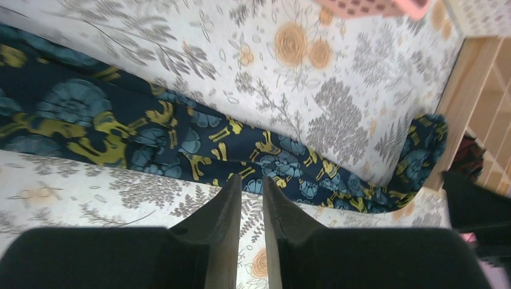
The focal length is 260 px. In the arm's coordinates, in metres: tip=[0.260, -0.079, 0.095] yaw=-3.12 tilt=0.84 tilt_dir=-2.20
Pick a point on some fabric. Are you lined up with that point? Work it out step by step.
Fabric: pixel (329, 79)
Going straight down, the gripper lands at: (204, 152)
Gap right in the picture ~ 0.156 m
Gap up in the picture ~ 0.058 m
Picture right, in the arm's axes = (cos(yaw), sin(yaw)) = (cos(-3.12), sin(-3.12)) = (-1.000, -0.022)
Picture up, in the arm's axes = (-sin(yaw), cos(yaw)) = (0.022, -1.000)
Move = gap right * picture right + gap up * picture up = 0.156 * (-1.000, -0.022) + 0.058 * (0.022, -1.000) = (-0.155, -0.061) m
Target = tip + move = (0.260, -0.079) + (-0.155, -0.061) = (0.105, -0.140) m
Length of the move = sqrt((-0.155)**2 + (-0.061)**2) = 0.167 m
Lined up (within 0.02 m)? 0.167 >= 0.02, so no
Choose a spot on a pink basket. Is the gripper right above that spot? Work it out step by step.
Pink basket: pixel (417, 11)
Going straight down, the gripper lands at: (204, 152)
Gap right in the picture ~ 0.158 m
Gap up in the picture ~ 0.111 m
Picture right, in the arm's axes = (cos(yaw), sin(yaw)) = (cos(-3.12), sin(-3.12)) = (-1.000, -0.022)
Picture up, in the arm's axes = (-sin(yaw), cos(yaw)) = (0.022, -1.000)
Move = gap right * picture right + gap up * picture up = 0.158 * (-1.000, -0.022) + 0.111 * (0.022, -1.000) = (-0.156, -0.114) m
Target = tip + move = (0.260, -0.079) + (-0.156, -0.114) = (0.104, -0.193) m
Length of the move = sqrt((-0.156)**2 + (-0.114)**2) = 0.193 m
Lined up (within 0.02 m)? 0.193 >= 0.02, so no
